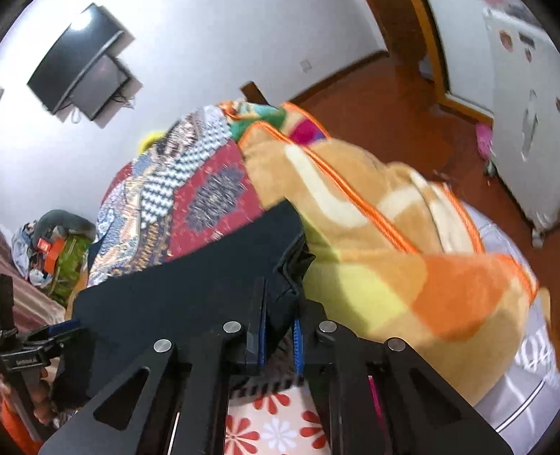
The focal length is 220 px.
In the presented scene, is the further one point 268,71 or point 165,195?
point 268,71

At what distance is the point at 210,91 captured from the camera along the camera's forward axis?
1282 mm

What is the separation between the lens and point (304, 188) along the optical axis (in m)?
0.244

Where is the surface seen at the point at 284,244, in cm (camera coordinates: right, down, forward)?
(0.4, 1.6, 21.1)

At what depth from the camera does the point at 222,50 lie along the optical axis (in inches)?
43.99

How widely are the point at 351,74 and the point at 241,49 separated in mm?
924

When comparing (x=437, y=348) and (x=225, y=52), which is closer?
(x=437, y=348)

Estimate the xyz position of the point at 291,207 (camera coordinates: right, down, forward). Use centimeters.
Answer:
(1.2, -2.1, 23.9)

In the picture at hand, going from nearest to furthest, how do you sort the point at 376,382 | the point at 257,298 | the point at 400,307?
the point at 376,382, the point at 257,298, the point at 400,307

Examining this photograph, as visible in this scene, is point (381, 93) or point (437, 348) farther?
point (381, 93)

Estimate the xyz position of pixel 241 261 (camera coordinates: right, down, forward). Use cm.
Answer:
(-3.9, 3.4, 21.9)

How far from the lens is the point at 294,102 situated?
1566mm

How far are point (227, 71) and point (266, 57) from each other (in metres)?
0.304

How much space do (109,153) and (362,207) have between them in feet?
5.650

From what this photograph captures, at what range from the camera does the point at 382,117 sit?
1.048m

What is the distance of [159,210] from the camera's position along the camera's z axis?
0.404 meters

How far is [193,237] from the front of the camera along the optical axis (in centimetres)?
30.2

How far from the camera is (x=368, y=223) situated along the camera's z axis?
204mm

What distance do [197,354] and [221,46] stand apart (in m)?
1.674

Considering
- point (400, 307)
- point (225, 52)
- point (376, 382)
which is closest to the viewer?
point (376, 382)

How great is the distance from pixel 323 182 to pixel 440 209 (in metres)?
0.131

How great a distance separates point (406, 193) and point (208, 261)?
0.743 ft

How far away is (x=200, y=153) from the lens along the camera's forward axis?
1.356 ft
